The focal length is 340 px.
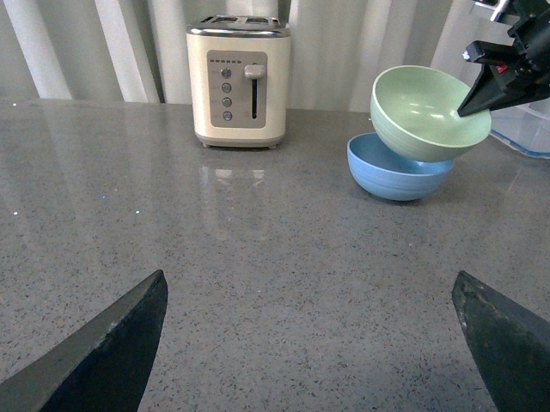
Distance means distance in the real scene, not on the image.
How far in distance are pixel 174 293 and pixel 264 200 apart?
18.1cm

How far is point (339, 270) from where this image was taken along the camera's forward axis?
333 millimetres

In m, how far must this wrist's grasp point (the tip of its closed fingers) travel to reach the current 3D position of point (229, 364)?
0.174

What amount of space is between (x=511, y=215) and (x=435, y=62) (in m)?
0.433

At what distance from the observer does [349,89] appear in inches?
30.14

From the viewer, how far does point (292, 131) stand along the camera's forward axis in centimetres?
67.0

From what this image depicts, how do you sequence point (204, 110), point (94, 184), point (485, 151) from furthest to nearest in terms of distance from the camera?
point (485, 151)
point (204, 110)
point (94, 184)

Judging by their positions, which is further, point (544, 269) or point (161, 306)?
point (544, 269)

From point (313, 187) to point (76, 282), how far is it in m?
0.302

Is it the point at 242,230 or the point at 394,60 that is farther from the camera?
the point at 394,60

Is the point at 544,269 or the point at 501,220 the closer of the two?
the point at 544,269

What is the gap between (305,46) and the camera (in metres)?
0.709

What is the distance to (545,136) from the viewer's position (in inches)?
23.14

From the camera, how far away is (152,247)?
35.4 centimetres

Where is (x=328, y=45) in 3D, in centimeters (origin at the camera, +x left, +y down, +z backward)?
(-11.4, -35.2, -72.3)

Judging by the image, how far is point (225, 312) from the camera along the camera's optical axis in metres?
0.286

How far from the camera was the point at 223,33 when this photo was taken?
467mm

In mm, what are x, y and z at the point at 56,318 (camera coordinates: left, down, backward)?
(176, 87, -273)

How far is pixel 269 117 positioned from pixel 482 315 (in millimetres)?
478

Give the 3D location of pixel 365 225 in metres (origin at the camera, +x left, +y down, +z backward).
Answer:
(-0.106, 0.017, -0.400)

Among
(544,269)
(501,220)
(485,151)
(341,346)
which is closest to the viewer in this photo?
(341,346)

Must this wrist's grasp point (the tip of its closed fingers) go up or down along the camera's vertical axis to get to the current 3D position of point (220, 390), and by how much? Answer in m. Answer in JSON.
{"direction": "down", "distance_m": 0.099}

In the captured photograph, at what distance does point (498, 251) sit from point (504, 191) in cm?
16.4

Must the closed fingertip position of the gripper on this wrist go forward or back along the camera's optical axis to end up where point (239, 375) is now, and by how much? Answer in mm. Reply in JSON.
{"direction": "forward", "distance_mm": 137}

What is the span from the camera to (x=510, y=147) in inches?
25.27

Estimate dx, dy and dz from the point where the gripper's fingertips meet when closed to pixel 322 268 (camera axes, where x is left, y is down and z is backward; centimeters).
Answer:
(-3.8, 3.5, -23.4)

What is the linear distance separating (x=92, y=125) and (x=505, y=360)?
74.1 centimetres
